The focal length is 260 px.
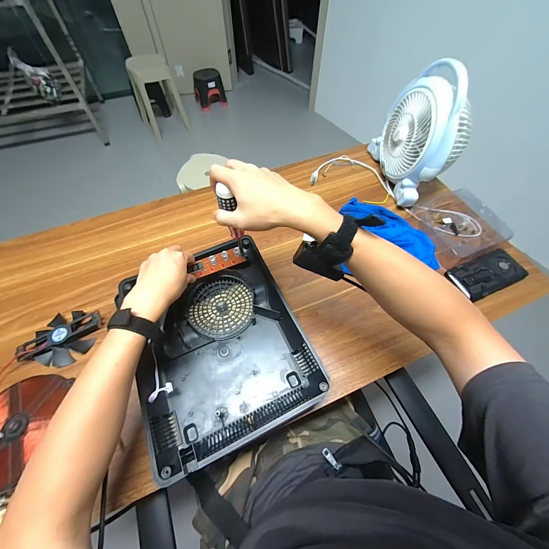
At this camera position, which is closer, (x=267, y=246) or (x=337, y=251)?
(x=337, y=251)

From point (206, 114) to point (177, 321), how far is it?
2.462m

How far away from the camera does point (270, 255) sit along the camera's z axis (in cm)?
57.9

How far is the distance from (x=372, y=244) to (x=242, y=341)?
0.937ft

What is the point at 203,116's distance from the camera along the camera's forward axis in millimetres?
2344

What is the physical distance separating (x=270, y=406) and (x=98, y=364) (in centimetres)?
25.5

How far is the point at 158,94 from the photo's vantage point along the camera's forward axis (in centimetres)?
217.6

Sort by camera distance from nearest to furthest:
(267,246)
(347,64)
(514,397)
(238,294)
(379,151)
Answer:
1. (514,397)
2. (238,294)
3. (267,246)
4. (379,151)
5. (347,64)

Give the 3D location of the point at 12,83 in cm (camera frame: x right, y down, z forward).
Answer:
(-176.6, -128.5, 173.1)

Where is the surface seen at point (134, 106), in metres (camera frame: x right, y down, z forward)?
(-1.140, -1.367, 2.092)

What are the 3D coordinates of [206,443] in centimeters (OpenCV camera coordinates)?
(-10.2, 25.4, 38.8)

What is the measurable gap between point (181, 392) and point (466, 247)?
678 mm

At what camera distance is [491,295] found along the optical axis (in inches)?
21.94

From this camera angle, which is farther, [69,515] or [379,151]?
[379,151]

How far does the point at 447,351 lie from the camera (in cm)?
29.9

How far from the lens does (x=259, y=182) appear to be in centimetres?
32.2

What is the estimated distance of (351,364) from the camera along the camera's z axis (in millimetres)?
469

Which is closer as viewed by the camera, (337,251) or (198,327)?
(337,251)

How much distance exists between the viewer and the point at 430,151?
0.572 m

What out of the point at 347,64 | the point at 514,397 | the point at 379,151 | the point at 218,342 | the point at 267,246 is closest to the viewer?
the point at 514,397

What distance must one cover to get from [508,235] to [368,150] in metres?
0.434

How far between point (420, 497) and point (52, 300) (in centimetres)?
69.1

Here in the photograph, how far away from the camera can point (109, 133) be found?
2.028 meters
